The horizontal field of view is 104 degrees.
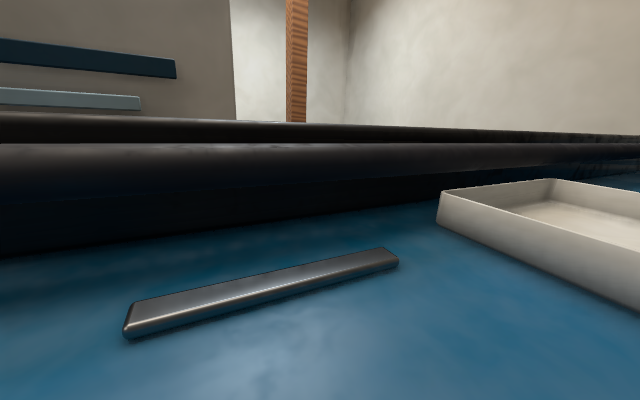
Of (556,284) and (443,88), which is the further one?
(443,88)

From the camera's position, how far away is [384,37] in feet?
10.241

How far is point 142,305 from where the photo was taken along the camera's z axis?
0.152m

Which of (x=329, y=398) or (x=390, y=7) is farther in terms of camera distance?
(x=390, y=7)

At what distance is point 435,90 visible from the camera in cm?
254.5

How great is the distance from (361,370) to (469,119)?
2.646 meters

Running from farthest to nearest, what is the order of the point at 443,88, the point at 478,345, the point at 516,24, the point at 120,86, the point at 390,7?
1. the point at 390,7
2. the point at 443,88
3. the point at 516,24
4. the point at 120,86
5. the point at 478,345

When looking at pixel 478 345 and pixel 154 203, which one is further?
pixel 154 203

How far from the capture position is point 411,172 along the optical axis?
30.3 centimetres

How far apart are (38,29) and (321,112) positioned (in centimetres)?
330.0

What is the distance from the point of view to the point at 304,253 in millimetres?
239

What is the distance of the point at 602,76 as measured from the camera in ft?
4.947

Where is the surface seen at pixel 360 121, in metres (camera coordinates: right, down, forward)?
(0.608, -1.179, 3.740)

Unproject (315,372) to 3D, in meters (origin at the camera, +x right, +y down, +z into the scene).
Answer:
(-0.002, 0.087, 0.125)

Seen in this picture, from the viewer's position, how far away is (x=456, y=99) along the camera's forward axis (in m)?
2.352

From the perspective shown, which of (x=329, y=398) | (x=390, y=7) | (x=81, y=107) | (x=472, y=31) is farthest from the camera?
(x=390, y=7)

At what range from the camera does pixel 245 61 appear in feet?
10.788

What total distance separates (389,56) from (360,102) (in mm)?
745

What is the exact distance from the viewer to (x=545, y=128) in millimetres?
1777

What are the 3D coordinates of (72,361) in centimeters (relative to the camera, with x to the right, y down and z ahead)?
(-12.5, 8.2, 12.6)

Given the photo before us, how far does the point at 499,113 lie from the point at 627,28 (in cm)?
73.2

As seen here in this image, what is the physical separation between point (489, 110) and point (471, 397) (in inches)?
100.36

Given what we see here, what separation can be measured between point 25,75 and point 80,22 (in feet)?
0.928
